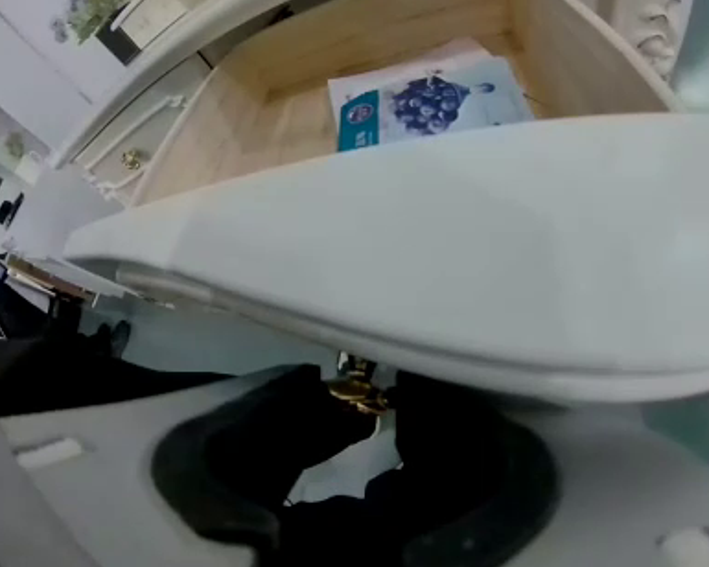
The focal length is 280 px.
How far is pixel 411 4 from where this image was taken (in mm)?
176

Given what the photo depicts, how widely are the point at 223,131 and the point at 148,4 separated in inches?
18.85

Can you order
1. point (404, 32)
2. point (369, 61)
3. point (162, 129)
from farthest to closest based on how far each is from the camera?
1. point (162, 129)
2. point (369, 61)
3. point (404, 32)

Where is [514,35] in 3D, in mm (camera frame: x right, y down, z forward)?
(162, -237, 182)

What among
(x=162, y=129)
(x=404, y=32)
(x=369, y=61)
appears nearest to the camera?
(x=404, y=32)

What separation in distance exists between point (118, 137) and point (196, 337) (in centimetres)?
97.7

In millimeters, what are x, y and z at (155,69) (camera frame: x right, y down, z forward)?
(-214, -214, 200)

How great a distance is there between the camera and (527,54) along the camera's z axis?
17.3cm

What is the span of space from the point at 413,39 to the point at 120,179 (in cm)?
53.7

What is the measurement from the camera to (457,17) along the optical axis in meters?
0.18

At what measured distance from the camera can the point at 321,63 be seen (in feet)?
0.81

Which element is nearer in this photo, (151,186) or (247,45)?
(151,186)

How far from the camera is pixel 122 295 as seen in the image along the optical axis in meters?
1.44

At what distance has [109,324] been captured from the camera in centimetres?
142.8

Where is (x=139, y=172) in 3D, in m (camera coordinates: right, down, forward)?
(-0.367, -0.172, 0.375)

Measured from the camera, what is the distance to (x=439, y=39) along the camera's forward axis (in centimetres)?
20.8

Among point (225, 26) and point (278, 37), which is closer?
point (225, 26)

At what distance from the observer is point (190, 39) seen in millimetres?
171

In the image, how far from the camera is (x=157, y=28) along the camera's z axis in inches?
14.13

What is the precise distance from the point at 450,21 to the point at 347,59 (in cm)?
11.8

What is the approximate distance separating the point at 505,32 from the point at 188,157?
0.34 m

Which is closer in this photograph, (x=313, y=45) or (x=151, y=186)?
(x=151, y=186)

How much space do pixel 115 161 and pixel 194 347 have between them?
0.93 metres
